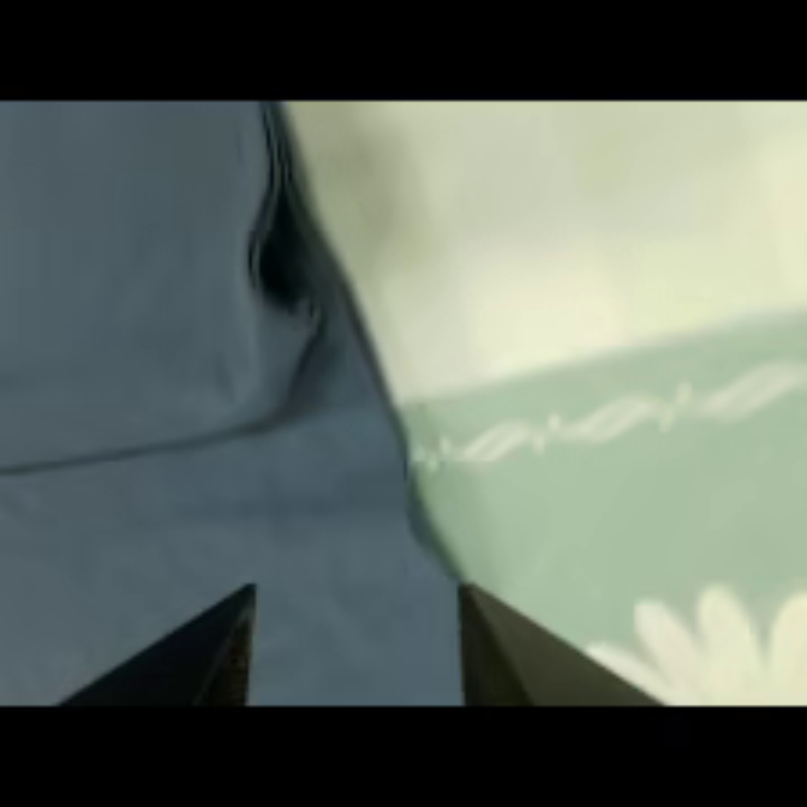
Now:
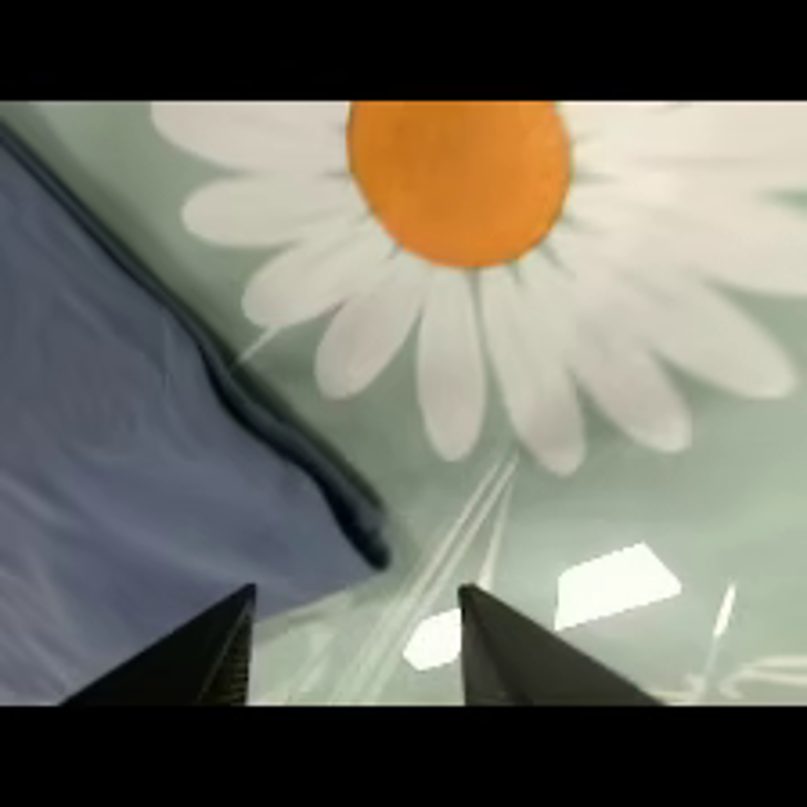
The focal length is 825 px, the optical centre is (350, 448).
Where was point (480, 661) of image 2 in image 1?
on the gripper
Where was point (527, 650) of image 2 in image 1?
on the gripper
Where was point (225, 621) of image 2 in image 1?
on the gripper
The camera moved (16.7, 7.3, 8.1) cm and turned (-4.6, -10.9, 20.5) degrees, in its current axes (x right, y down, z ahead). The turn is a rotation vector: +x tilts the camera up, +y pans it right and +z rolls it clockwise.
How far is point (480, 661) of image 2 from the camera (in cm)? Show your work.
In image 1: it moves with the camera, so can't triangulate
Estimated depth: about 17.5 cm
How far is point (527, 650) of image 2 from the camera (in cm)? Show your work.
In image 1: it moves with the camera, so can't triangulate
Estimated depth: about 15.4 cm
